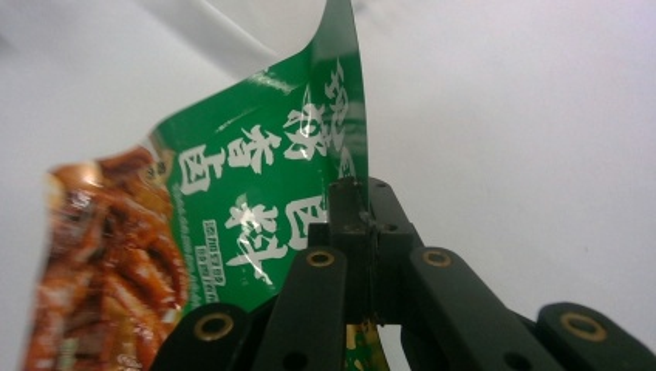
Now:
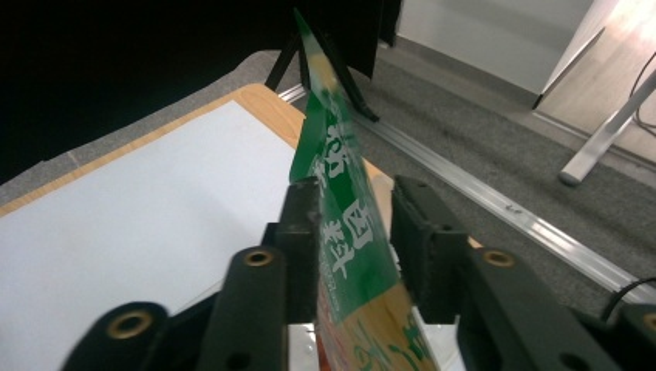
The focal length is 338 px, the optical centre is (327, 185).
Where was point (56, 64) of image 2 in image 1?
out of view
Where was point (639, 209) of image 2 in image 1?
out of view
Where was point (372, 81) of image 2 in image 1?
out of view
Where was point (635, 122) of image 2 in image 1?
out of view
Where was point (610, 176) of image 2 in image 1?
out of view
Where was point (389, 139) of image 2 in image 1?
out of view
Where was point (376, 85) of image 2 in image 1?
out of view
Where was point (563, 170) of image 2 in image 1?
out of view
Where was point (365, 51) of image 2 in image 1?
out of view
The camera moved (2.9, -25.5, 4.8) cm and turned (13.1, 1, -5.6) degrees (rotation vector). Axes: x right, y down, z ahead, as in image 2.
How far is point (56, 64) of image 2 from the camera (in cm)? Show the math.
Match in image 1: out of view, so can't triangulate
Depth by eye ≈ 82.9 cm
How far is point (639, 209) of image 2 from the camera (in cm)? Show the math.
Match in image 1: out of view, so can't triangulate
Depth by eye ≈ 113.6 cm
